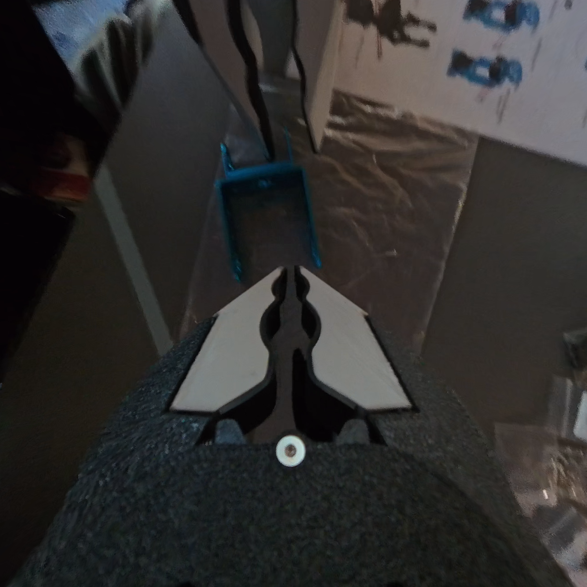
- For my depth test, please say which of point [331, 27] and point [75, 474] is the farther object.
- Point [75, 474], it's more distant.
- Estimate the camera's range to point [472, 315]. Answer in cm. No need to be exact.
- It's roughly 18 centimetres from the lens.
- Verify: point [277, 229] has smaller depth from the camera than point [385, 417].
- No.
- Tell me how far into the scene point [446, 408] sits, measured from the camera. Answer in cm. No need to be exact.
- 6 centimetres.
- Along the viewing direction, how far away is point [299, 120] (cm)? No need to be exact.
- The depth is 18 centimetres.
